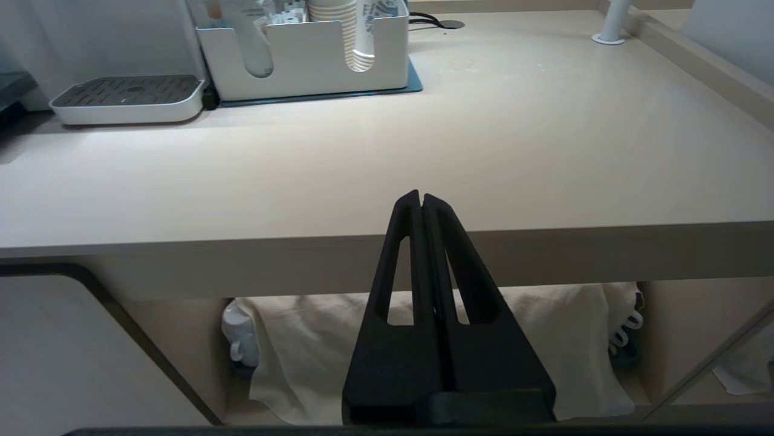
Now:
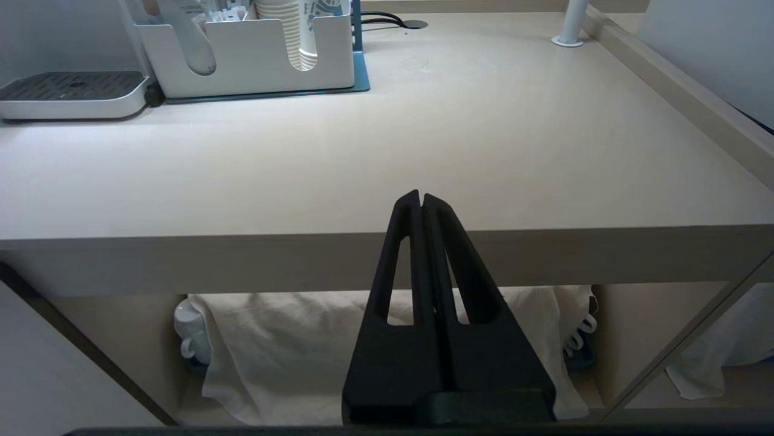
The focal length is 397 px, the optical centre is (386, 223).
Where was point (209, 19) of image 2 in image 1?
[270, 22]
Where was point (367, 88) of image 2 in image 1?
[419, 89]
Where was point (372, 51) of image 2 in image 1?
[416, 51]
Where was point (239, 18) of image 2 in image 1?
[299, 20]
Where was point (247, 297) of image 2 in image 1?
[294, 299]
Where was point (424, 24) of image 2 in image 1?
[461, 24]
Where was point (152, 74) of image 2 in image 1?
[208, 77]
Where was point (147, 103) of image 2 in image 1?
[204, 106]
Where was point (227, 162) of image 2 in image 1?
[296, 164]
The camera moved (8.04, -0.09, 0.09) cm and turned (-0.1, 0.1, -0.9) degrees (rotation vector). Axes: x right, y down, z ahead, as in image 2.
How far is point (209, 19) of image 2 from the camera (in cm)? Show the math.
In image 1: (270, 22)
Lens distortion: small
Corrected for the turn = (270, 22) rotated by (0.1, -0.1, 0.9) degrees = (272, 19)
Shift in x = 272 - 209 = 63 px
Pixels from centre = 272 - 386 = -114 px
Depth = (focal length · move right - pixels from centre · move ahead) / shift = (397 · 8.04 - (-114) · 0.09) / 63 = (3191.88 - (-10.26)) / 63 = 3202.14 / 63 = 50.8 cm
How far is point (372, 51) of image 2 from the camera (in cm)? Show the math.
In image 1: (416, 51)
Lens distortion: small
Corrected for the turn = (416, 51) rotated by (0.1, -0.1, 0.9) degrees = (418, 51)
Shift in x = 418 - 372 = 46 px
Pixels from centre = 418 - 386 = 32 px
Depth = (focal length · move right - pixels from centre · move ahead) / shift = (397 · 8.04 - 32 · 0.09) / 46 = (3191.88 - 2.88) / 46 = 3189 / 46 = 69.3 cm
